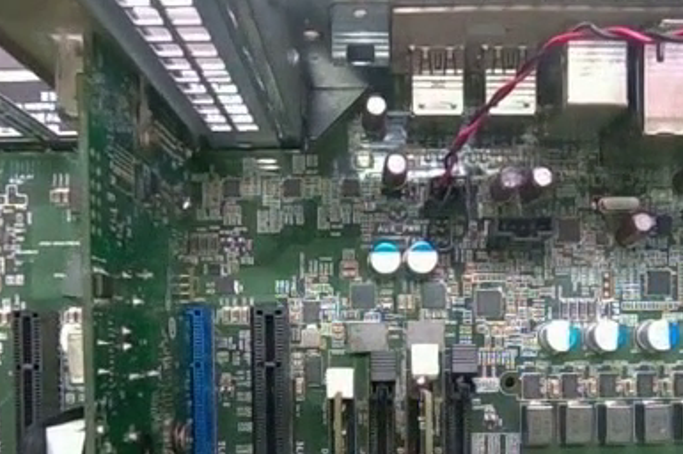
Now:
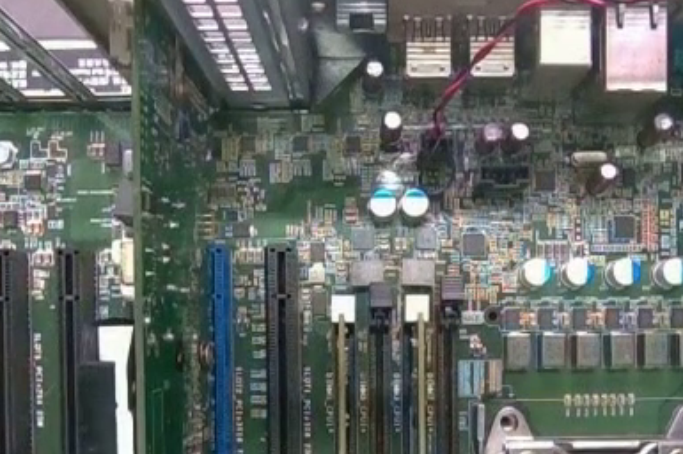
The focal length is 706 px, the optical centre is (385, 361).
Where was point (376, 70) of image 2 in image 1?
[378, 106]
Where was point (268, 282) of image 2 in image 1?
[255, 348]
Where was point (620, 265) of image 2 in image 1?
[654, 326]
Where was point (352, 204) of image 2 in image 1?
[350, 257]
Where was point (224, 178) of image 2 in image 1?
[205, 227]
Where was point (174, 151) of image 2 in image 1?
[139, 213]
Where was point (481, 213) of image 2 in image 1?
[497, 267]
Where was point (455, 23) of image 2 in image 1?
[468, 54]
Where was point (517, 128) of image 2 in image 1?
[539, 173]
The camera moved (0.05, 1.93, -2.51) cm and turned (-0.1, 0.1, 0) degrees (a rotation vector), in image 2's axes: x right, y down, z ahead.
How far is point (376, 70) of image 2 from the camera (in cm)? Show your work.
Match in image 1: (378, 106)
Lens distortion: small
With the camera's turn undone = (378, 106) rotated by (0.1, -0.1, 0) degrees = (377, 105)
Disparity in y = 105 − 70 = 35 px
Pixels from centre = 105 − 361 = -256 px
Depth = (focal length × move down − pixels from centre × move ahead) ÷ disparity = (706 × 1.93 − (-256) × (-2.51)) ÷ 35 = (1362.58 − 642.56) ÷ 35 = 720.02 ÷ 35 = 20.6 cm
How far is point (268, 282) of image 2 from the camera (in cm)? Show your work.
Match in image 1: (255, 348)
Lens distortion: small
With the camera's turn undone = (255, 348) rotated by (0.1, -0.1, 0) degrees = (254, 347)
Disparity in y = 347 − 282 = 65 px
Pixels from centre = 347 − 361 = -14 px
Depth = (focal length × move down − pixels from centre × move ahead) ÷ disparity = (706 × 1.93 − (-14) × (-2.51)) ÷ 65 = (1362.58 − 35.14) ÷ 65 = 1327.44 ÷ 65 = 20.4 cm
